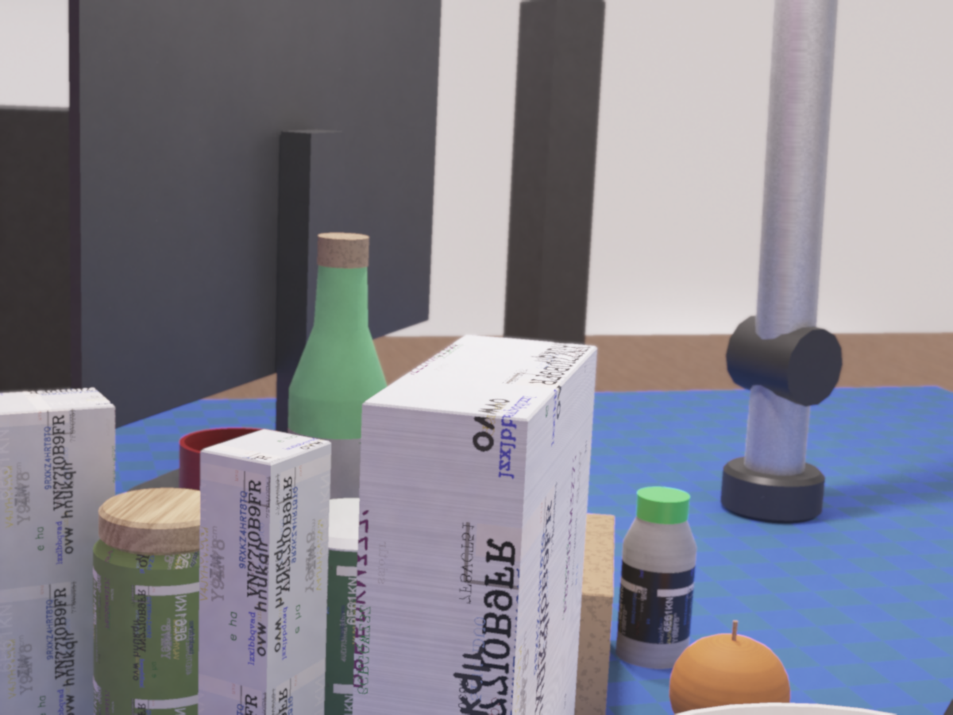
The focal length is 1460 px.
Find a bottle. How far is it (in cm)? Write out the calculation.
Position in the image: (657, 581)
Edges: (651, 667), (663, 488)
Apparent size = √((663 − 651)² + (667 − 488)²) = 179 px
Real size ≈ 10.2 cm
Distance from the camera = focal length × real size / apparent size = 1460 × 10.2 / 179 = 83.2 cm
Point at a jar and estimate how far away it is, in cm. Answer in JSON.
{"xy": [147, 604], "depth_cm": 65.2}
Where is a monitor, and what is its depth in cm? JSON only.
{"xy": [240, 185], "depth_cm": 103.3}
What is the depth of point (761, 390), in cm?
112.5
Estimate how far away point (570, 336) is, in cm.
358.9
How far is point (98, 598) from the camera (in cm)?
66.5
